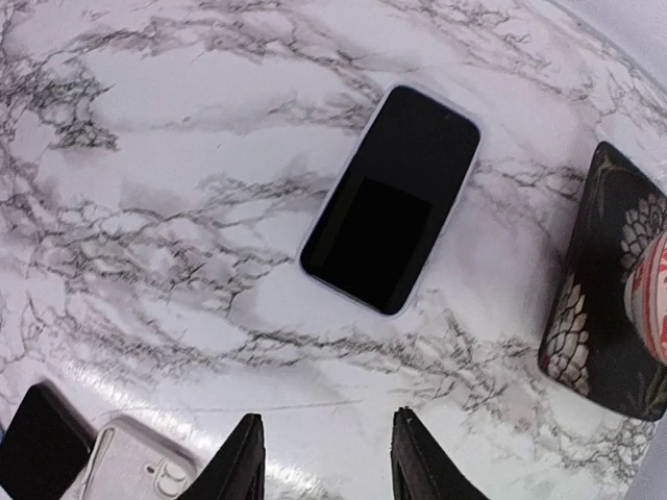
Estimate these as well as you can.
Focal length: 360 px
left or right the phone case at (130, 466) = left
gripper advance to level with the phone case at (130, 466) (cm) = 5.1
